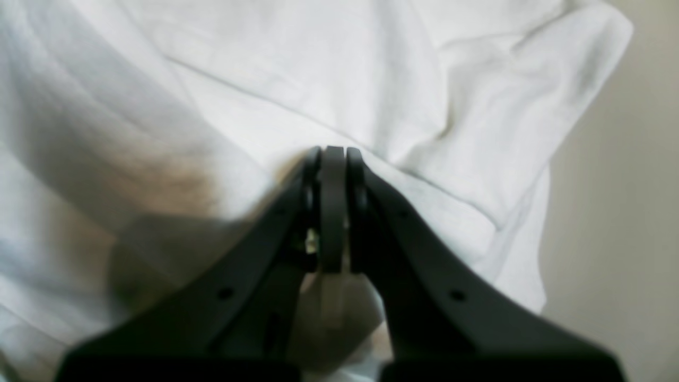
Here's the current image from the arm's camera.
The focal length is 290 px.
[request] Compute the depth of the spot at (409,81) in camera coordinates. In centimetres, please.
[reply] I'd say 11.6 cm.
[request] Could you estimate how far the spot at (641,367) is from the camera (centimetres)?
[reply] Estimated at 17.6 cm.
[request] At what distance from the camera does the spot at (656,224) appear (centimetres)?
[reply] It's 17.0 cm away.
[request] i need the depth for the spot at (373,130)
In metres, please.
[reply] Looks like 0.117 m.
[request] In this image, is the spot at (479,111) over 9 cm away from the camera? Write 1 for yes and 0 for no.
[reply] 1
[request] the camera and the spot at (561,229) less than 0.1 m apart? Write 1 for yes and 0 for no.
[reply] 0
